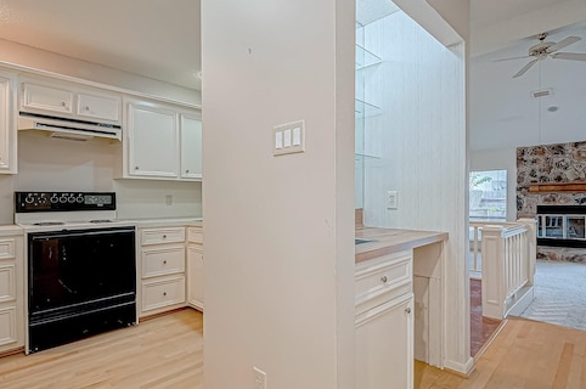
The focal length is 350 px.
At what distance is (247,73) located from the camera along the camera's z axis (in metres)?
1.51

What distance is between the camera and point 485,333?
3006 millimetres

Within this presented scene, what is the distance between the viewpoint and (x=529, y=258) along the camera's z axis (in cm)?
437

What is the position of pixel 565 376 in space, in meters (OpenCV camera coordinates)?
(1.71, 1.14, 2.33)

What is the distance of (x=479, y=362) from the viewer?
8.20 feet

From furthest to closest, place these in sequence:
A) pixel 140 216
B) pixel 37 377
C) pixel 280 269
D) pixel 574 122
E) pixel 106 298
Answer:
pixel 574 122 > pixel 140 216 > pixel 106 298 > pixel 37 377 > pixel 280 269

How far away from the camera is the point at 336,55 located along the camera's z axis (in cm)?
118

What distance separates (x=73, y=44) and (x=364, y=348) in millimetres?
3224

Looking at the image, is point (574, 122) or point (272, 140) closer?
point (272, 140)

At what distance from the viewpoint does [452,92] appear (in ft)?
7.47

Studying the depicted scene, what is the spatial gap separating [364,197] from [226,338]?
155 cm

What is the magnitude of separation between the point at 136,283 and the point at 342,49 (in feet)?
8.99

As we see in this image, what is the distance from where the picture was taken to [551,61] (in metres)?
5.45

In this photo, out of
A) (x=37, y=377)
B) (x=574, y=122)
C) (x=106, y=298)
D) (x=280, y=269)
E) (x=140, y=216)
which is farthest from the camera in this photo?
(x=574, y=122)

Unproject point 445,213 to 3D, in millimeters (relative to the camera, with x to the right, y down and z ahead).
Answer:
(988, 119, 2337)

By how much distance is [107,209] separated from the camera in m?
3.30

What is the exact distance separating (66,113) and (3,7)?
2.75ft

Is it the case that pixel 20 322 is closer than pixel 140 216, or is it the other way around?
pixel 20 322

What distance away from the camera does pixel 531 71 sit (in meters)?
5.70

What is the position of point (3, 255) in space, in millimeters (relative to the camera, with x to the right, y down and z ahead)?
(-2046, 431, 2365)

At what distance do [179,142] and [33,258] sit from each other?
5.66 feet

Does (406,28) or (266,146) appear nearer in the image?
(266,146)

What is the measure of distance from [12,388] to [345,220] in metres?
2.29
